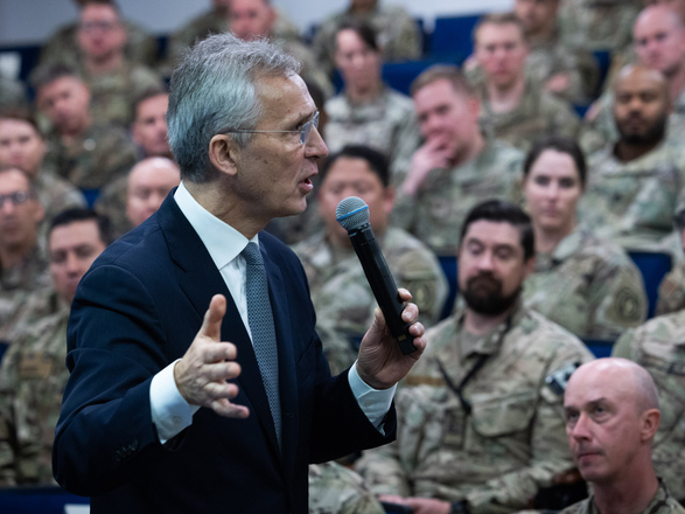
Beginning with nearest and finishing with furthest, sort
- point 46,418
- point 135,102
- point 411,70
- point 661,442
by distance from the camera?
point 661,442 → point 46,418 → point 135,102 → point 411,70

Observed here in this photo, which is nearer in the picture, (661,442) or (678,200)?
(661,442)

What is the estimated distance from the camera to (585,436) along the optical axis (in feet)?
13.5

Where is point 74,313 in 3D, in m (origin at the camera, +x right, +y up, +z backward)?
(-0.32, -0.07, -2.50)

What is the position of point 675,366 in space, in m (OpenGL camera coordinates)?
(0.81, -0.27, -5.14)

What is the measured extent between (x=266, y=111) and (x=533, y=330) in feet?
9.73

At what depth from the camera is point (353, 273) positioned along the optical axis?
681cm

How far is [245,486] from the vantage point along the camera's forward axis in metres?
2.52

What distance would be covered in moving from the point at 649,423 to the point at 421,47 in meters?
8.01

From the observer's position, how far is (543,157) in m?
6.93

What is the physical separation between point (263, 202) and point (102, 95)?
860 cm

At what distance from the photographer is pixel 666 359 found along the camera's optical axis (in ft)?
16.9

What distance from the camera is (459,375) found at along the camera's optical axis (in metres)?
5.48

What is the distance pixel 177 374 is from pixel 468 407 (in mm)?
3218

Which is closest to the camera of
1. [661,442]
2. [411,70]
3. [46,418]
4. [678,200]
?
[661,442]

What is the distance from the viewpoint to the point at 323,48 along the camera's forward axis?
38.1 ft

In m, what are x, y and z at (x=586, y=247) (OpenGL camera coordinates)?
(0.76, 0.03, -6.60)

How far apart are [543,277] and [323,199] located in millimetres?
799

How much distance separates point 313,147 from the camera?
8.66ft

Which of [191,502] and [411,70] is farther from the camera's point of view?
[411,70]

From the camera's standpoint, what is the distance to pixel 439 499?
5190 millimetres

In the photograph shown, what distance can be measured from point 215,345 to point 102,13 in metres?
9.09

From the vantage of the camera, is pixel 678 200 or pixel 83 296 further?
pixel 678 200
